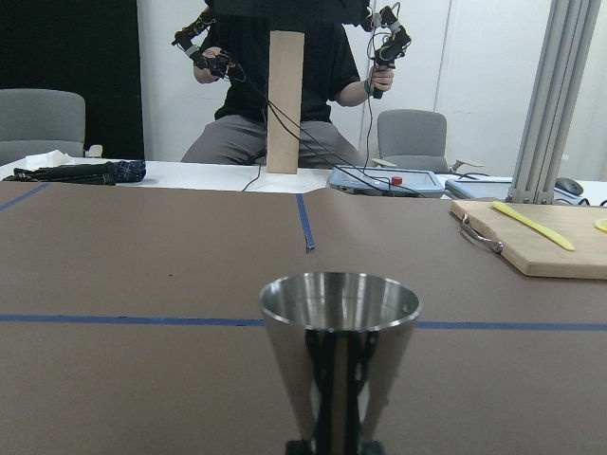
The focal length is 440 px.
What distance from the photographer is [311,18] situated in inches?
46.98

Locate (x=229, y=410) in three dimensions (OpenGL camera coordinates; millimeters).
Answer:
(-45, -110, -269)

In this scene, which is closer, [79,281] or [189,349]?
[189,349]

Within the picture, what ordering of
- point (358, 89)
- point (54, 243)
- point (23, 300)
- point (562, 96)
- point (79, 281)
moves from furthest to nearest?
point (358, 89) → point (562, 96) → point (54, 243) → point (79, 281) → point (23, 300)

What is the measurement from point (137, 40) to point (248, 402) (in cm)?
234.8

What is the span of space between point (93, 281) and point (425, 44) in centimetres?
249.7

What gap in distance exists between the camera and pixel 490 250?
54.4 centimetres

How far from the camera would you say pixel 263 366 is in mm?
311

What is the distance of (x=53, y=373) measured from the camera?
0.291 metres

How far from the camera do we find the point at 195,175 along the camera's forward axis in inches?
48.99

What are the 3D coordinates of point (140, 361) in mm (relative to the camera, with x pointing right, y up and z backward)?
(-114, -92, -307)

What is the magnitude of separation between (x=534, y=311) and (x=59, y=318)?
412mm

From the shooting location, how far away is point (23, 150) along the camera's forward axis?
2145mm

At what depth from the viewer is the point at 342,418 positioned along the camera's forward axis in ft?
0.471

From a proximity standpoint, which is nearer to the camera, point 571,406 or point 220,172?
point 571,406

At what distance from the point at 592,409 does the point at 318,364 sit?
0.249m

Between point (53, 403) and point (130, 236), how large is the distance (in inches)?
11.07

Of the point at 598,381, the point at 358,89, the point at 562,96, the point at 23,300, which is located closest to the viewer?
the point at 598,381

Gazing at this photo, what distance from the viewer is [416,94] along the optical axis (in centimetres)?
257.2

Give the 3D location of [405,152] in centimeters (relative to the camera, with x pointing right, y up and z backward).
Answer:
(56.3, 43.3, -245.0)

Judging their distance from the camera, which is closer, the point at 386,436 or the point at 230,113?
the point at 386,436

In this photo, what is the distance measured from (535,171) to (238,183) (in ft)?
2.403

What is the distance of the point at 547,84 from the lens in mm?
663
